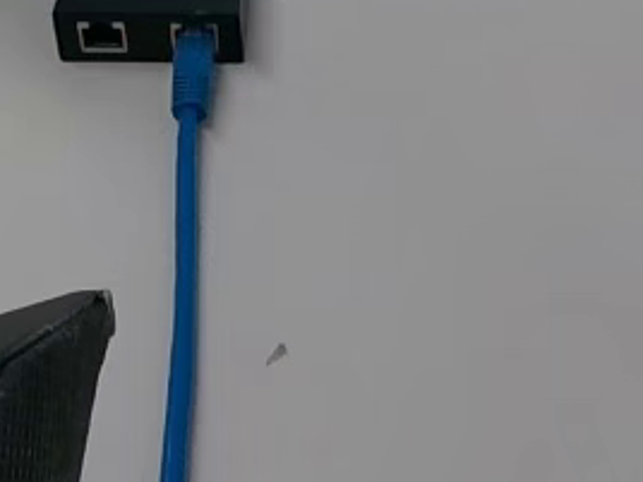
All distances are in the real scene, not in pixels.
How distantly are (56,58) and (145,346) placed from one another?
11.4 centimetres

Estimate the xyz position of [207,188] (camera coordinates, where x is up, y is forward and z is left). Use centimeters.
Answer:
(1.4, 24.8, 2.9)

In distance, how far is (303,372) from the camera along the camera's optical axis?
208 mm

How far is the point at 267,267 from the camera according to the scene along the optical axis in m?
0.23

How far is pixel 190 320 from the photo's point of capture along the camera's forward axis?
8.39 inches

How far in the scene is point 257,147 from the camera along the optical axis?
0.26m

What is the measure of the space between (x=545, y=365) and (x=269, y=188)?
0.278ft

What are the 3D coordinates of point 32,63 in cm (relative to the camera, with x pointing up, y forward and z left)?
(5.3, 28.2, 8.6)

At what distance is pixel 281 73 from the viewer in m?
0.28

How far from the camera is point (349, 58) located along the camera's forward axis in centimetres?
28.9

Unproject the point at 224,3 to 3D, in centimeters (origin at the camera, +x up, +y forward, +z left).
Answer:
(6.9, 27.5, 2.8)

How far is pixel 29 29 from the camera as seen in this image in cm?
29.3

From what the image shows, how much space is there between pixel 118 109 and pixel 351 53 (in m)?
0.07

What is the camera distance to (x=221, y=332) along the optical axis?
21.4 cm

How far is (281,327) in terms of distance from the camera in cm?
21.6
